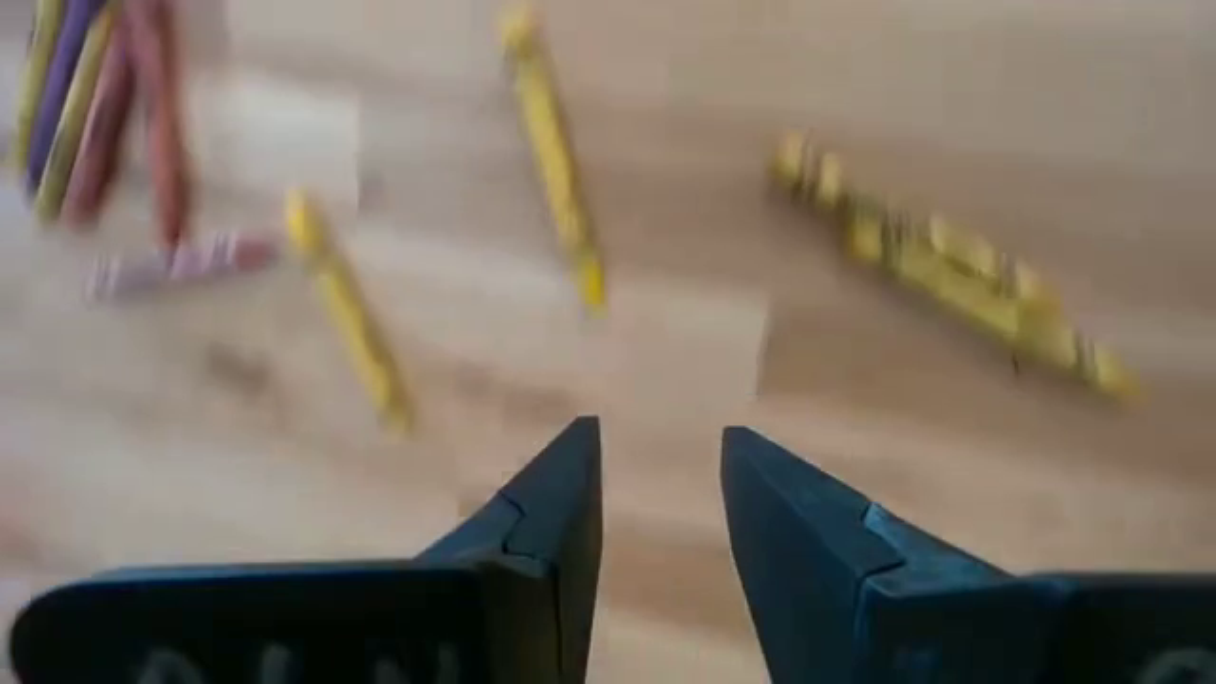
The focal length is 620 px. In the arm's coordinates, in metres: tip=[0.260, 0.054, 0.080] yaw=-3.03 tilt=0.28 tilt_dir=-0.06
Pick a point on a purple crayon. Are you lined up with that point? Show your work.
Purple crayon: at (73, 35)
Spot straight below the gripper: (735, 314)
Error right in the image ~ -0.236 m
Error up in the image ~ 0.088 m
Image right, in the arm's axes = (cos(yaw), sin(yaw)) = (cos(-3.03), sin(-3.03)) = (-0.994, -0.111)
Image up, in the arm's axes = (-sin(yaw), cos(yaw)) = (0.111, -0.994)
Move = error right * image right + error up * image up = -0.236 * (-0.994, -0.111) + 0.088 * (0.111, -0.994) = (0.244, -0.061) m
Target = tip + move = (0.260, 0.054) + (0.244, -0.061) = (0.504, -0.007) m
Distance to move = sqrt(0.244**2 + (-0.061)**2) = 0.252 m
Lined up (within 0.02 m)? 0.252 >= 0.02, so no
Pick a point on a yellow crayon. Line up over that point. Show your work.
Yellow crayon: at (318, 249)
Spot straight below the gripper: (735, 314)
Error right in the image ~ -0.150 m
Error up in the image ~ 0.014 m
Image right, in the arm's axes = (cos(yaw), sin(yaw)) = (cos(-3.03), sin(-3.03)) = (-0.994, -0.111)
Image up, in the arm's axes = (-sin(yaw), cos(yaw)) = (0.111, -0.994)
Move = error right * image right + error up * image up = -0.150 * (-0.994, -0.111) + 0.014 * (0.111, -0.994) = (0.151, 0.003) m
Target = tip + move = (0.260, 0.054) + (0.151, 0.003) = (0.411, 0.057) m
Distance to move = sqrt(0.151**2 + 0.003**2) = 0.151 m
Already lined up (within 0.02 m)? 0.151 >= 0.02, so no
